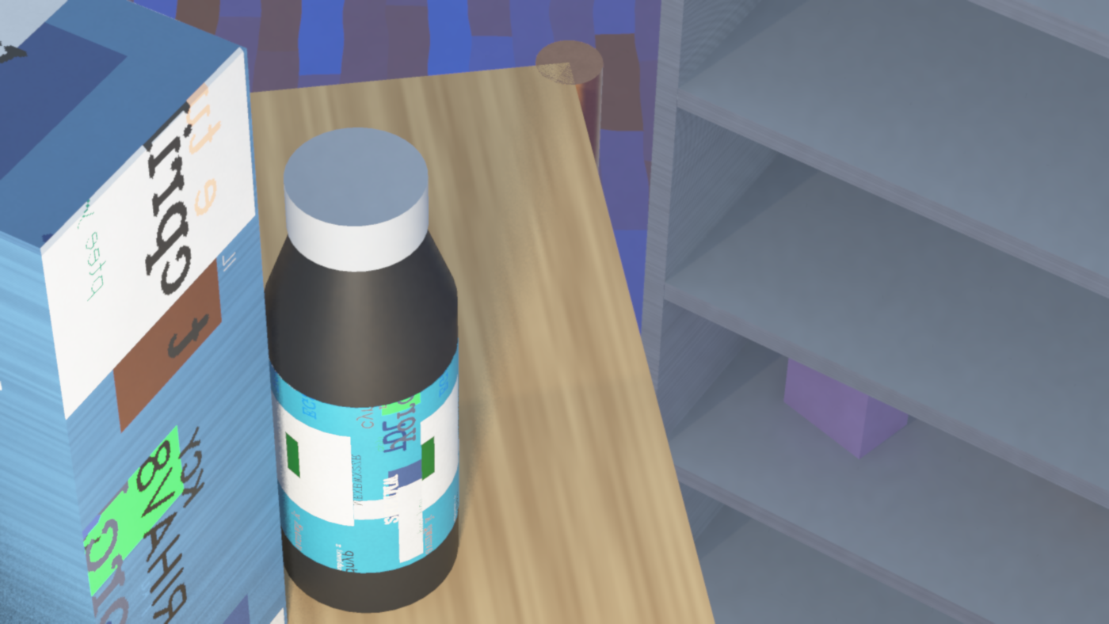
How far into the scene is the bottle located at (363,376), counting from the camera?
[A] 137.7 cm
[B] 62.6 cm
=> [B] 62.6 cm
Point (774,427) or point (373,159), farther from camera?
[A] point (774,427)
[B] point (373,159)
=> [A] point (774,427)
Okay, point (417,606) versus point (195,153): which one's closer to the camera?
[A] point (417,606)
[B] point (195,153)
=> [B] point (195,153)
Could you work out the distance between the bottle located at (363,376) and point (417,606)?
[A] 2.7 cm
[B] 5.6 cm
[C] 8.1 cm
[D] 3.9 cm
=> [C] 8.1 cm
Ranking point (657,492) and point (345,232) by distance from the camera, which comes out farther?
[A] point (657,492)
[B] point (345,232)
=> [A] point (657,492)
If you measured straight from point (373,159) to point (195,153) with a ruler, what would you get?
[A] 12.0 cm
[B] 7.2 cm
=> [B] 7.2 cm
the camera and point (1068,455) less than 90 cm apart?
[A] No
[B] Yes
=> [A] No
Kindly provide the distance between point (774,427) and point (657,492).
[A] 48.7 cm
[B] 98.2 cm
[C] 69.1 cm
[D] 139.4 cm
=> [D] 139.4 cm
